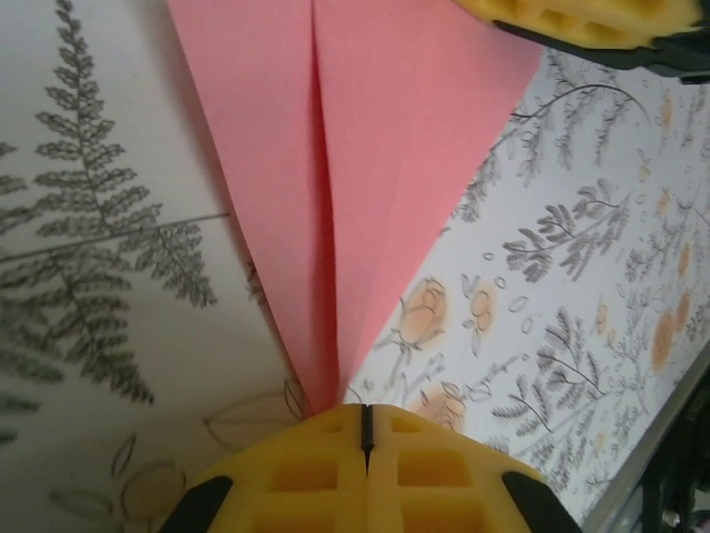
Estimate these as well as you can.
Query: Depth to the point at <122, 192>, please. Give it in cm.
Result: Roughly 6.7 centimetres.
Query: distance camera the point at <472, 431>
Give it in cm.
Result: Roughly 14.0 centimetres.
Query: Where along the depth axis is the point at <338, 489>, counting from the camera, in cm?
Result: Roughly 6.1 centimetres.
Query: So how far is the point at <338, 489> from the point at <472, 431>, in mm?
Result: Roughly 91 millimetres.
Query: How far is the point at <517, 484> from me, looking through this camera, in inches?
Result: Roughly 2.4 inches.
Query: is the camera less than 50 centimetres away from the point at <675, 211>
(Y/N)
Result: Y.
